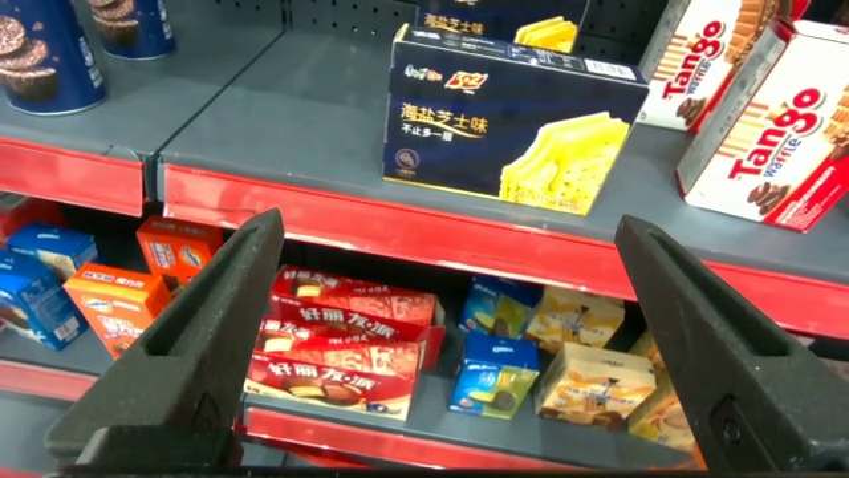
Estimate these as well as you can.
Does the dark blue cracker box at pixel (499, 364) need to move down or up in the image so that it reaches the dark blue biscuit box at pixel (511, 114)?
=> up
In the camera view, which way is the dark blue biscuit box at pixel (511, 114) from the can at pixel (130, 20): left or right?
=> right
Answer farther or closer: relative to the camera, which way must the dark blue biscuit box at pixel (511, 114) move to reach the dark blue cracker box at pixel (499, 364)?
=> farther
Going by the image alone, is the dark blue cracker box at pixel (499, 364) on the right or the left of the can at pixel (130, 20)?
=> right
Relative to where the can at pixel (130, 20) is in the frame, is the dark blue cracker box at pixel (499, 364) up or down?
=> down
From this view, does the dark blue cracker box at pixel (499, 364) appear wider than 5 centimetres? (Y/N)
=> Y
